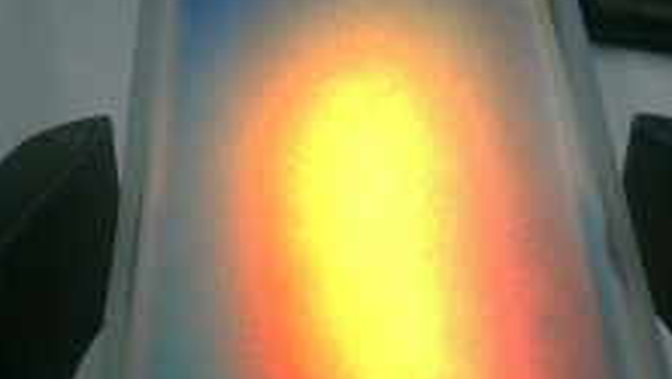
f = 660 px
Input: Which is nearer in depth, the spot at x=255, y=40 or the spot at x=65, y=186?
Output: The spot at x=65, y=186.
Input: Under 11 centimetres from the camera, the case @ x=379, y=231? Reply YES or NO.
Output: YES.
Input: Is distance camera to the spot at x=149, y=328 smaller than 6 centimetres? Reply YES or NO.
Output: NO.
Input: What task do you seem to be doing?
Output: Gripping a flat, phone-like object
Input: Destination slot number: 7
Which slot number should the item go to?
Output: The item should go to slot number 7.
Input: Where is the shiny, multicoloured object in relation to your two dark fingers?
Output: Between them
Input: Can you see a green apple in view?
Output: No, there is no green apple in view.
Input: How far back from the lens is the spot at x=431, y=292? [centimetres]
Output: Approx. 8.6 centimetres.
